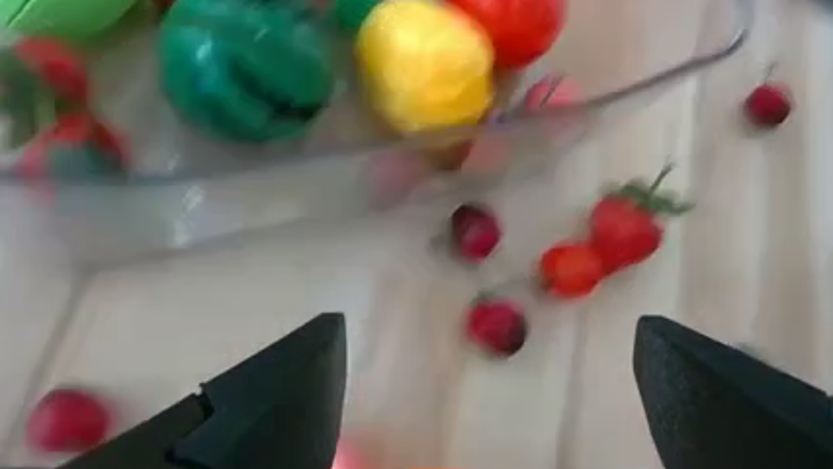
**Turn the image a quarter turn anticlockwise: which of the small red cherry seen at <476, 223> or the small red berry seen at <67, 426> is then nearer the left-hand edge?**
the small red cherry

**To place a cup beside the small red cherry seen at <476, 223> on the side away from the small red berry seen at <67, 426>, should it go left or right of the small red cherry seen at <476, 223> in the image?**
right

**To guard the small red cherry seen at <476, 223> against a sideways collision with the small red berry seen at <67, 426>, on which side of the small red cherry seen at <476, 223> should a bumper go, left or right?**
left

